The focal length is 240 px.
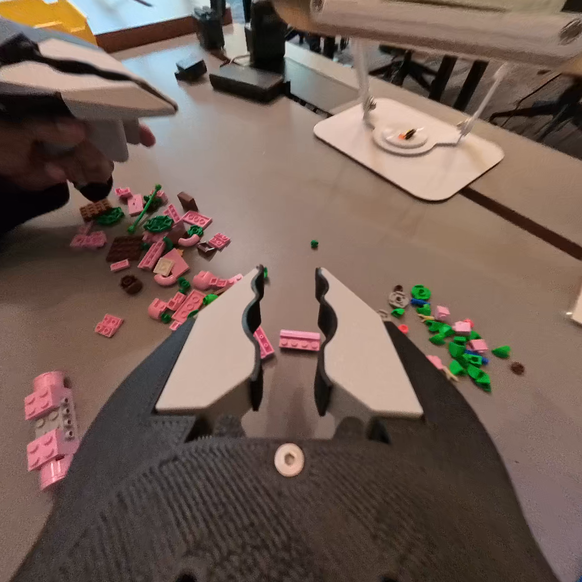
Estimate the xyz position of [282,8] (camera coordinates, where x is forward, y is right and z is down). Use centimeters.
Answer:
(24.7, -0.9, -28.6)

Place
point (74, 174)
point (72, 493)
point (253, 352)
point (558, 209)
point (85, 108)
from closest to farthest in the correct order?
point (72, 493) < point (253, 352) < point (85, 108) < point (74, 174) < point (558, 209)

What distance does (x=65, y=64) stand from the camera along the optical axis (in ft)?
0.557

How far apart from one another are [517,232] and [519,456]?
0.217m

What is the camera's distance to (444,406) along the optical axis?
0.064 metres

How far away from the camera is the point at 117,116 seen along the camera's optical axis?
0.169 m

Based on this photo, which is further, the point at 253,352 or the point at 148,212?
the point at 148,212

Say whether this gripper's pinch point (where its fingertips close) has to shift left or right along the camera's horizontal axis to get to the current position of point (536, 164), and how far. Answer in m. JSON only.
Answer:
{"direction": "right", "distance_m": 0.318}

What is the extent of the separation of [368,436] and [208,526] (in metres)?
0.044

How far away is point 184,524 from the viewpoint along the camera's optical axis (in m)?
0.041

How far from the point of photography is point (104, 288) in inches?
9.20

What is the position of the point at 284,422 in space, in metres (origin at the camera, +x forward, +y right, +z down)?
(0.172, -0.005, 0.092)

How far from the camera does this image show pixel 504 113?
5.017 feet

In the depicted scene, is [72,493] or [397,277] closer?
[72,493]

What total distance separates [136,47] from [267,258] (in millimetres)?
733

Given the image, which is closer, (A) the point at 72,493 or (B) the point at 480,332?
(A) the point at 72,493

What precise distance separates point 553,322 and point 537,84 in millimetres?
3087

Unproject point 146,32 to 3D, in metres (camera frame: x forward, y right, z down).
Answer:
(0.591, -0.349, -0.625)

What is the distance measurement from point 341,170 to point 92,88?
0.256 metres

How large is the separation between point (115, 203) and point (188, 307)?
7.51 inches

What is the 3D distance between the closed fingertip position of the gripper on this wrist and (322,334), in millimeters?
77

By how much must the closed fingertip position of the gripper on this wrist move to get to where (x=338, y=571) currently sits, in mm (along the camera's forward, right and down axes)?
(-115, 7, 57)

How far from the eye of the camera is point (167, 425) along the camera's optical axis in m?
0.059

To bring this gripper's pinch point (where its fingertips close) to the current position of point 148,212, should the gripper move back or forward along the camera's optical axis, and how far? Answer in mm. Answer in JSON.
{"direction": "forward", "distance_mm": 135}

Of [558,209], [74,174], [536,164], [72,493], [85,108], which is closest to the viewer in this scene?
[72,493]

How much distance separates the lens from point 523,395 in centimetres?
17.7

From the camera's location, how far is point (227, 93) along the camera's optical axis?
0.448 meters
